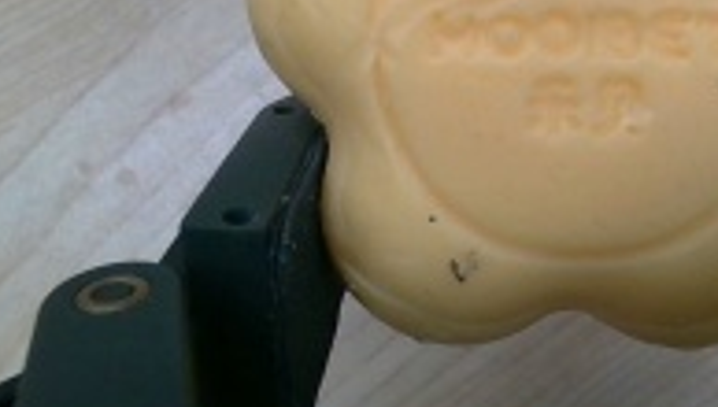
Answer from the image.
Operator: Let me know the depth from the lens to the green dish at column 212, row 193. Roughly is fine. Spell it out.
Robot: No green dish in view
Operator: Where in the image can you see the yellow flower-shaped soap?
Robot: column 582, row 42
